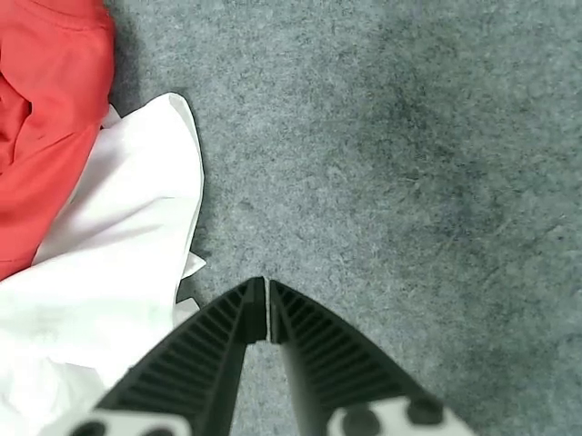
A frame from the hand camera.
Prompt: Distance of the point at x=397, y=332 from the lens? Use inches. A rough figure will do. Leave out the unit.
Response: 10

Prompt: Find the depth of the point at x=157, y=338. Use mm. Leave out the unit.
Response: 241

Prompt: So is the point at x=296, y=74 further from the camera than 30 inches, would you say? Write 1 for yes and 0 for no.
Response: 0

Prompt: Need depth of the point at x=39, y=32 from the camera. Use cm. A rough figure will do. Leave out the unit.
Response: 25

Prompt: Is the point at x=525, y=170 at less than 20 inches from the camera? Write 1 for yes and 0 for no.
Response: 1

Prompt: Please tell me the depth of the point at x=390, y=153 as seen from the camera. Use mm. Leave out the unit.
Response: 263

